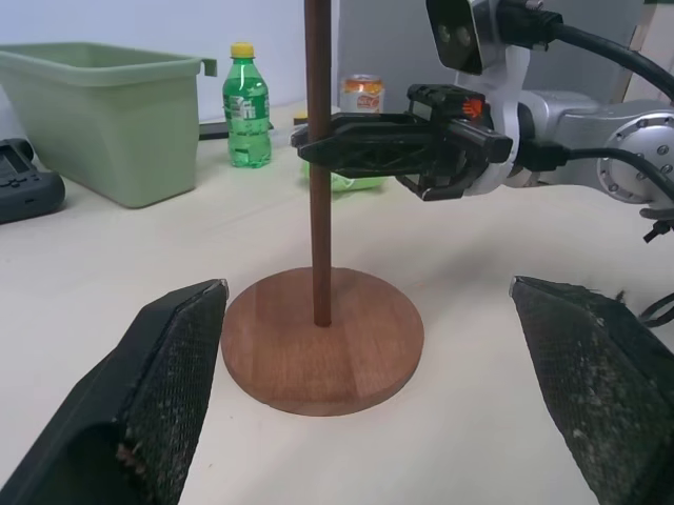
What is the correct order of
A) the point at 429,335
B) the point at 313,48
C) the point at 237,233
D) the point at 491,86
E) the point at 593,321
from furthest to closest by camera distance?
the point at 237,233, the point at 429,335, the point at 491,86, the point at 313,48, the point at 593,321

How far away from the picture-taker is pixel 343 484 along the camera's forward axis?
0.675 ft

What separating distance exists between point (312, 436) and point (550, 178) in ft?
0.73

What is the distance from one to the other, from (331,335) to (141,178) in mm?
304

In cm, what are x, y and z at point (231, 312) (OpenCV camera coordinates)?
(-7.6, 4.2, 30.0)

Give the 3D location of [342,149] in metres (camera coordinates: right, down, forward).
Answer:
(0.003, -0.053, 0.210)

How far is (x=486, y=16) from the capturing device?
20.7 cm

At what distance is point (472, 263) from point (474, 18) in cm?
22.8

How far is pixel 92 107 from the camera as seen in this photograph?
396 millimetres

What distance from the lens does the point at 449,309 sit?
12.93 inches

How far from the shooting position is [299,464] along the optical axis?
215 mm

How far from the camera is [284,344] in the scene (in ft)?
0.89

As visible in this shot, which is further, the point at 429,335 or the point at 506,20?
the point at 429,335

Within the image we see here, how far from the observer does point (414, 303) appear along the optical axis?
332 millimetres

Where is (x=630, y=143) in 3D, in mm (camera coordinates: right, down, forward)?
(170, -65, 238)

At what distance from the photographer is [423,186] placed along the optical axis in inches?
10.06

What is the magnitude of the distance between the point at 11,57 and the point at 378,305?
1.474 feet

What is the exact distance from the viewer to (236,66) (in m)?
0.56

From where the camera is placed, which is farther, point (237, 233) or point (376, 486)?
point (237, 233)

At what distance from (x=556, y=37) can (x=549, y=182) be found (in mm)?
101

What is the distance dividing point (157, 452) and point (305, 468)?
0.561 ft

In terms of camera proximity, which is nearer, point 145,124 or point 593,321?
point 593,321

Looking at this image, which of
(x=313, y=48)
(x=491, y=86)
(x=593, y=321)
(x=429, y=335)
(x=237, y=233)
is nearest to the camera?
(x=593, y=321)
